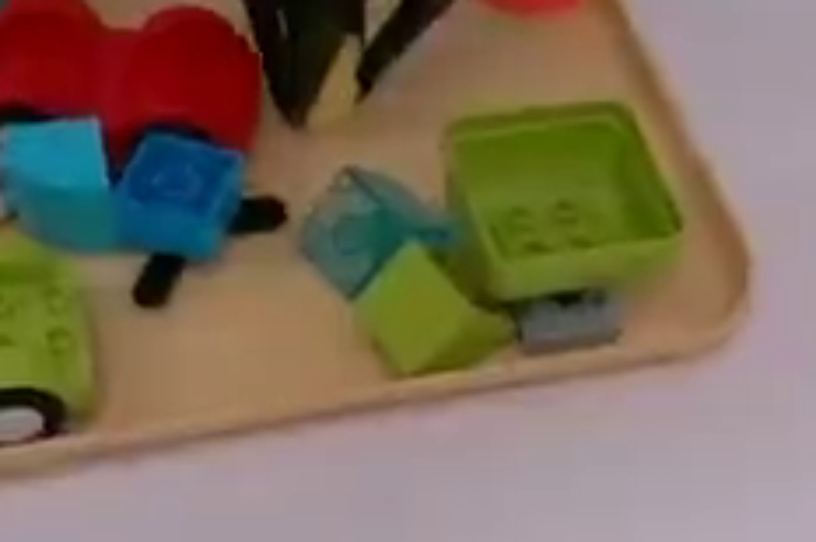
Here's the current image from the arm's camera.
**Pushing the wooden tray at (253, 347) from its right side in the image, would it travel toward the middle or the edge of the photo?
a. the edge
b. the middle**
a. the edge

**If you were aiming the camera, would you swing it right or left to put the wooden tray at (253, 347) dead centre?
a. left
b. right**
a. left

